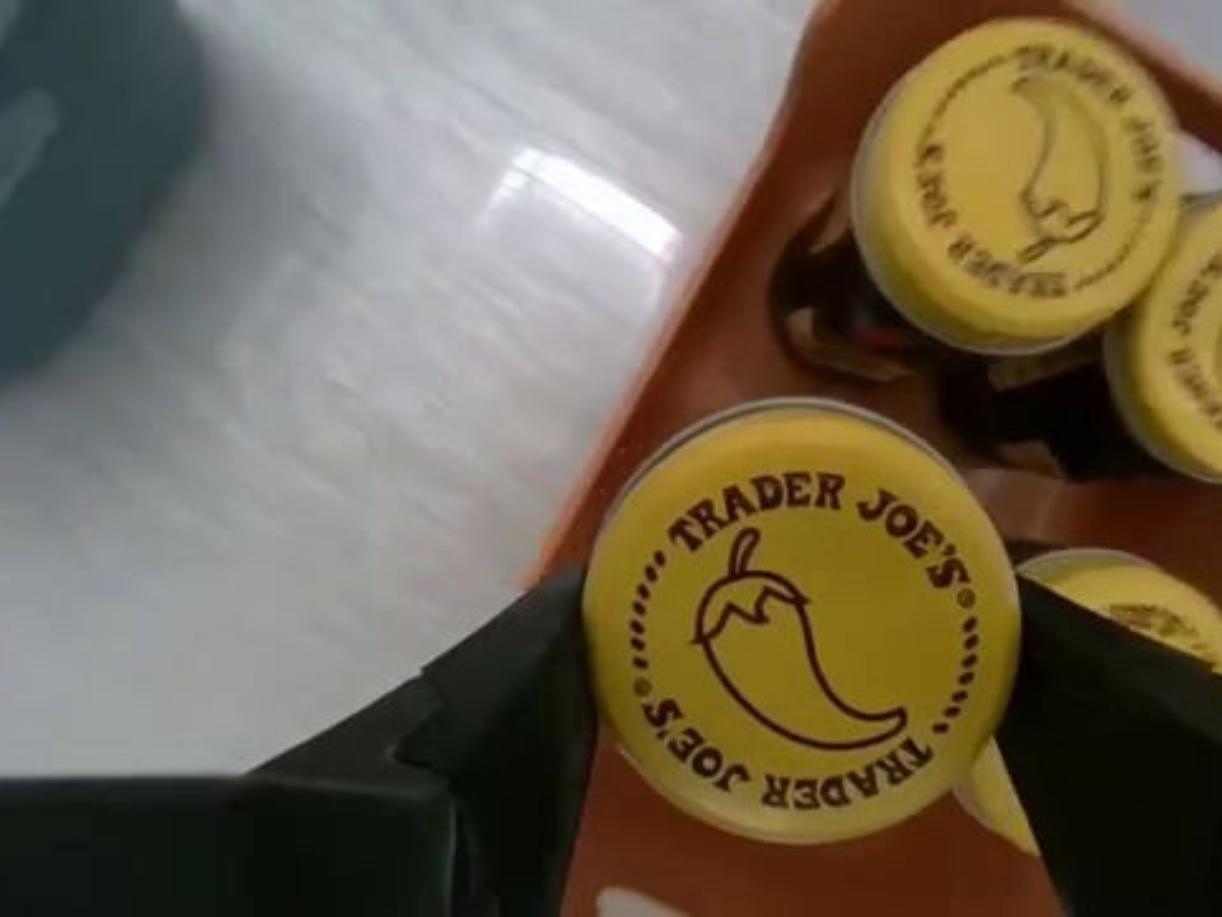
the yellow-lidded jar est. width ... 45 millimeters
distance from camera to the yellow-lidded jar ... 85 millimeters
